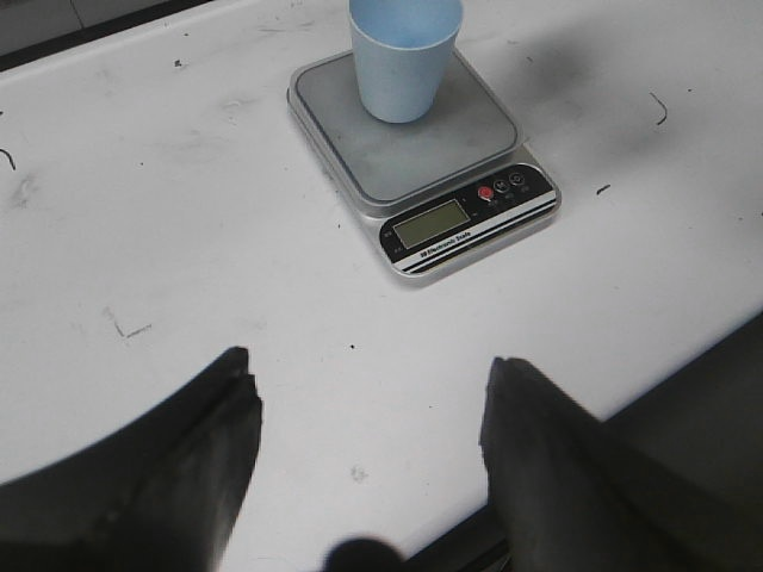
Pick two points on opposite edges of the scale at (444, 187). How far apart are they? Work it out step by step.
Physical span ≈ 14.3 cm
Edge pixels: (345, 194), (497, 101)
Apparent span = √((497 − 345)² + (194 − 101)²) = 178 px
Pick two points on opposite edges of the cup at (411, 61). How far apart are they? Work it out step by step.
Physical span ≈ 6.3 cm
Edge pixels: (354, 61), (447, 61)
Apparent span = 447 − 354 = 93 px
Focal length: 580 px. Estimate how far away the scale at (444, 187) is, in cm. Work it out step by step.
Distance = focal length × physical span / apparent span = 580 × 14.3 / 178 = 46.6 cm
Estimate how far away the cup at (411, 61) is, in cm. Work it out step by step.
Distance = focal length × physical span / apparent span = 580 × 6.3 / 93 = 39.3 cm
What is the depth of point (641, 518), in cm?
6.9
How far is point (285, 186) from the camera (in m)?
0.46
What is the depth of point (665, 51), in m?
0.55
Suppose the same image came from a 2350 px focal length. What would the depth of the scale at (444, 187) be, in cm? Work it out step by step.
Distance = focal length × physical span / apparent span = 2350 × 14.3 / 178 = 188.8 cm
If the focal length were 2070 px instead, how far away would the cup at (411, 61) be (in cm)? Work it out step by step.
Distance = focal length × physical span / apparent span = 2070 × 6.3 / 93 = 140.2 cm
